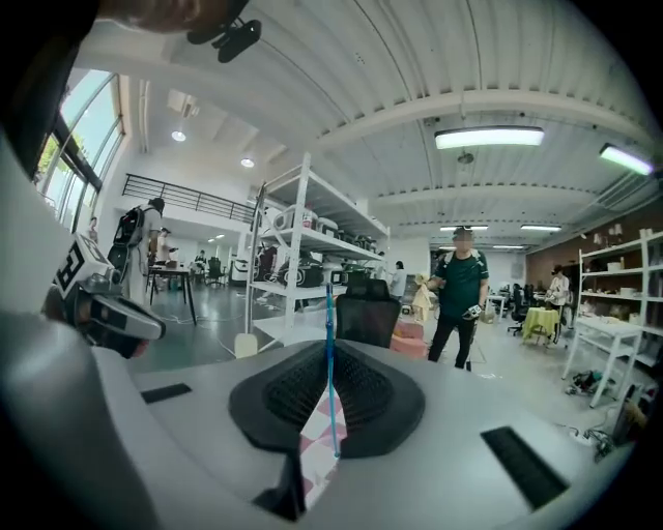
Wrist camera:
For this image, determine the depth of pixel [337, 310]. I need it in m. Digits only.
1.28
How far is pixel [466, 222] from where the picture was taken (m)? Digits only.
3.70
Can you tell how far pixel [211, 219] is from the camera (m)? Digits only.
5.25
